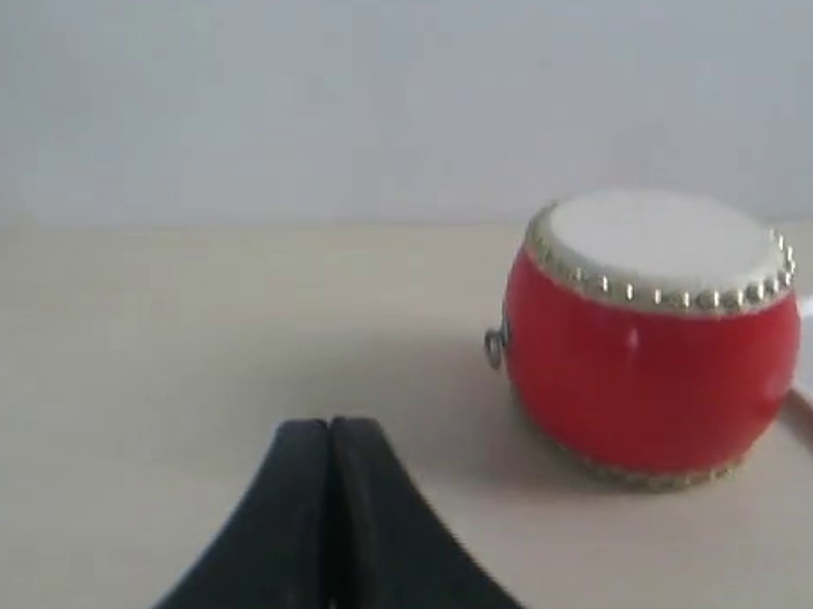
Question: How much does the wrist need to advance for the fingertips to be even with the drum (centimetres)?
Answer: ~24.8 centimetres

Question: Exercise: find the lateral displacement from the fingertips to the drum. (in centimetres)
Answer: 14.2 centimetres right

